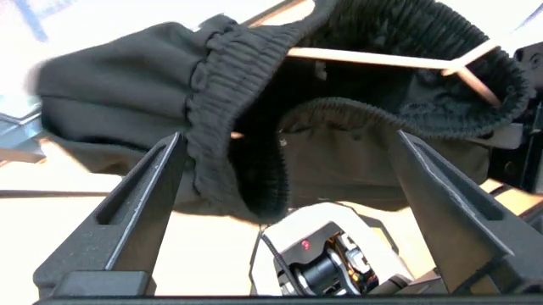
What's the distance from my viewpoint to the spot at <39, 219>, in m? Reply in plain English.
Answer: The z-distance from the camera to the spot at <39, 219> is 1.153 metres.
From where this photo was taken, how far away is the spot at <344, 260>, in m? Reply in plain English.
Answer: The z-distance from the camera to the spot at <344, 260> is 1.054 metres.
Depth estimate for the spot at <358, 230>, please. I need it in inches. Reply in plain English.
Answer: Measured from the camera, the spot at <358, 230> is 38.9 inches away.
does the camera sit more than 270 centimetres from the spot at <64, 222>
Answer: no
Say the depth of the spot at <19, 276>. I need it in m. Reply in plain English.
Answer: The range from the camera to the spot at <19, 276> is 1.112 metres.
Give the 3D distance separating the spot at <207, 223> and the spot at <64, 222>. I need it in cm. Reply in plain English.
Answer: The vector from the spot at <207, 223> to the spot at <64, 222> has a length of 60.7 centimetres.
